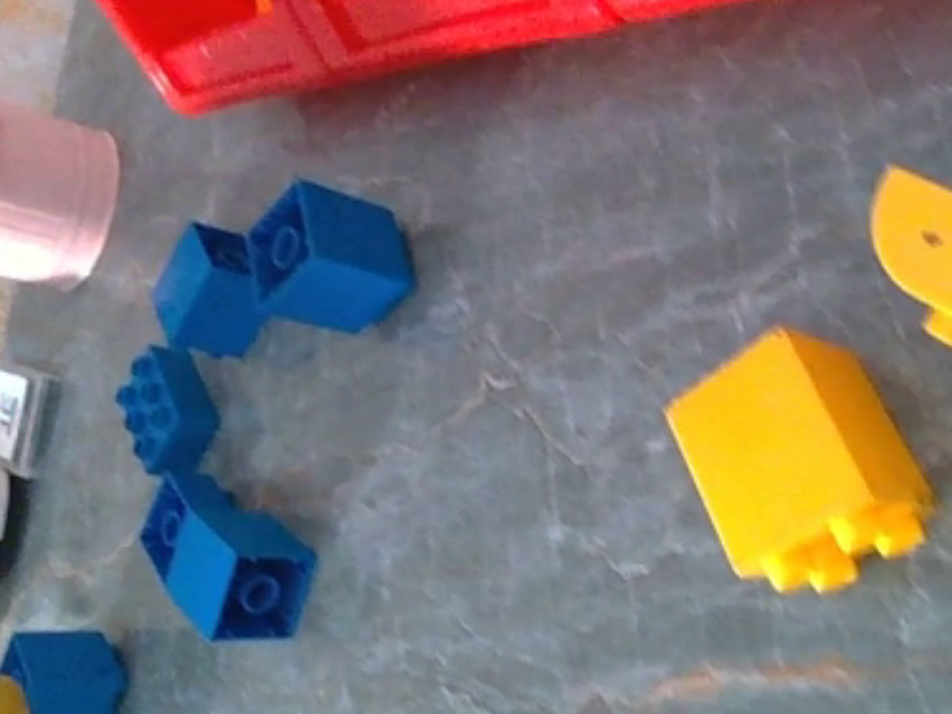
What gripper opening do I need for the yellow wedge, in centimetres? roughly 4.2cm
Which of the yellow wedge and the pink pencil cup is at the greater distance from the camera? the pink pencil cup
